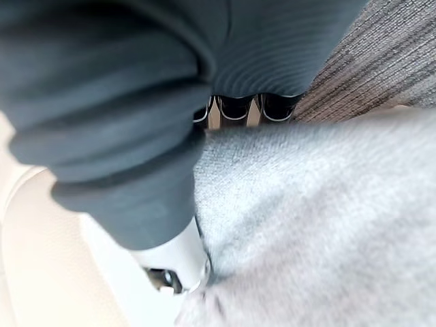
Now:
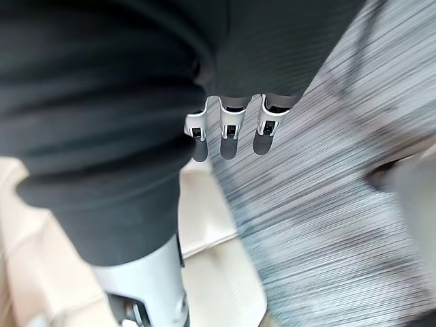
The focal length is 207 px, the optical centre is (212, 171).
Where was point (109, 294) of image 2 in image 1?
on the gripper
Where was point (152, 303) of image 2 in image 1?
on the gripper
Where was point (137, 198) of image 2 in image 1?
on the gripper
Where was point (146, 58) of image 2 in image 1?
on the gripper
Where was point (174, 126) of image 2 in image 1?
on the gripper
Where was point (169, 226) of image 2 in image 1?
on the gripper
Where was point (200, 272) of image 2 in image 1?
hidden
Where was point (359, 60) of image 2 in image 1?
out of view
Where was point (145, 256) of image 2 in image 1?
on the gripper
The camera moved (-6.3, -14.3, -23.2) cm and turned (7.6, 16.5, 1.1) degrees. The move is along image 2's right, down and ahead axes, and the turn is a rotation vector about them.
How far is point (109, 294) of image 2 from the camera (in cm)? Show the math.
Match in image 1: it moves with the camera, so can't triangulate
Depth by eye ≈ 8.1 cm
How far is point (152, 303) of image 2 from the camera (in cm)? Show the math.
Match in image 1: it moves with the camera, so can't triangulate
Depth by eye ≈ 8.5 cm
